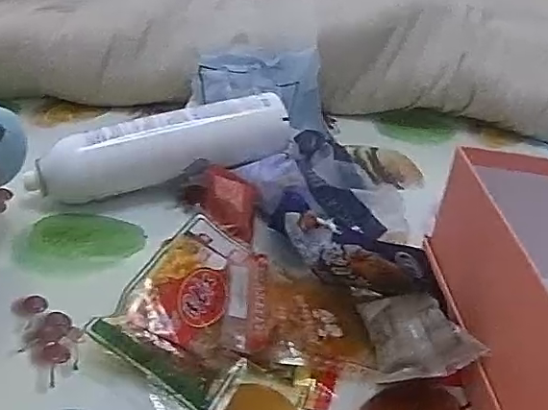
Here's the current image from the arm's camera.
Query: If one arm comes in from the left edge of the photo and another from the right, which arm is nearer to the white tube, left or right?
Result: left
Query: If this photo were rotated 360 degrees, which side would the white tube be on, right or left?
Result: left
